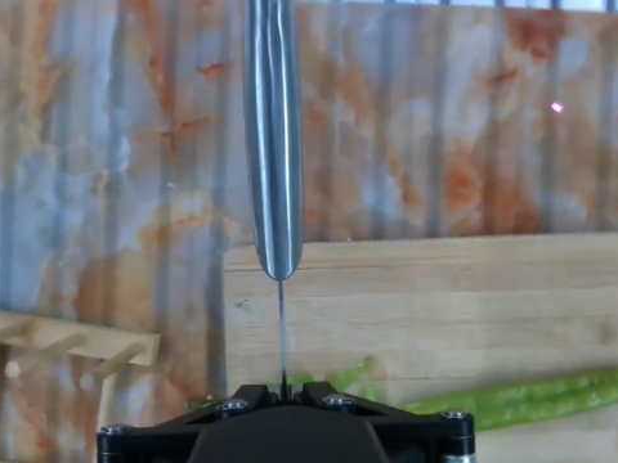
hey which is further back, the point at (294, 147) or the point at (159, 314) The point at (159, 314).
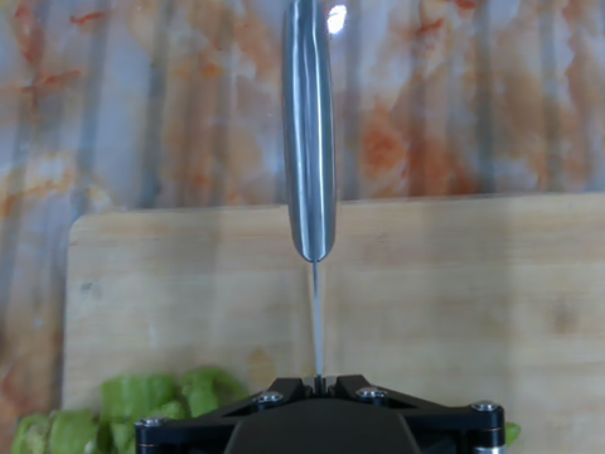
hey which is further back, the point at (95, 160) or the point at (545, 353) The point at (95, 160).
